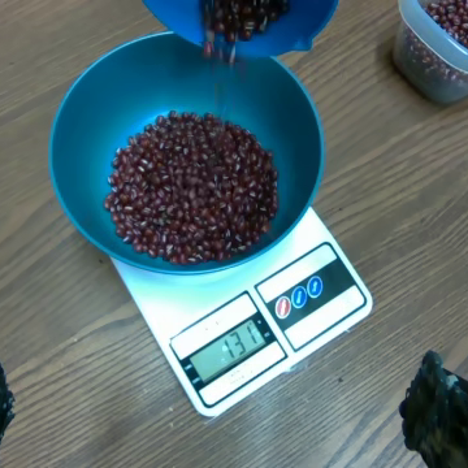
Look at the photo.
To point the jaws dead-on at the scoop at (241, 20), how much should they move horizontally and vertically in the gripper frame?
right by 0.5 inches; up by 3.0 inches
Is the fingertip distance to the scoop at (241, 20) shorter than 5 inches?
no
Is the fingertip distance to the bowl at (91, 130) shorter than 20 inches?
yes
